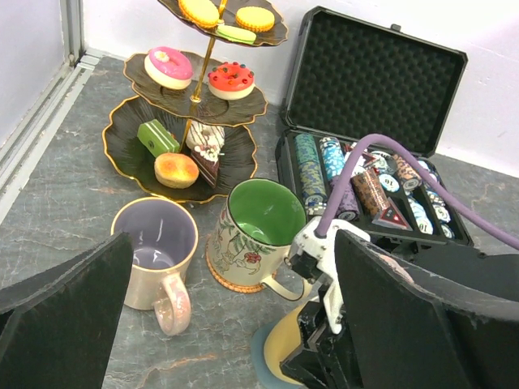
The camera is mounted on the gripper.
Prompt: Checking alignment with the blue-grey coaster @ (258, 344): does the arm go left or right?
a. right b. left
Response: a

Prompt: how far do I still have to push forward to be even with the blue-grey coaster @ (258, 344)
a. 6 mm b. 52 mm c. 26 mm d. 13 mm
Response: b

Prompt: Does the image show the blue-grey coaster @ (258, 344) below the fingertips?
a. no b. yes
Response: b

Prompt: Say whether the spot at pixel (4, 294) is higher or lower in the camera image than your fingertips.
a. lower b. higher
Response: a

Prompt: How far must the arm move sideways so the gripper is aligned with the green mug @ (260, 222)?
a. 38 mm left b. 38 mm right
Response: b

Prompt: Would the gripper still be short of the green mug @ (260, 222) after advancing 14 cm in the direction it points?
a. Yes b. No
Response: a

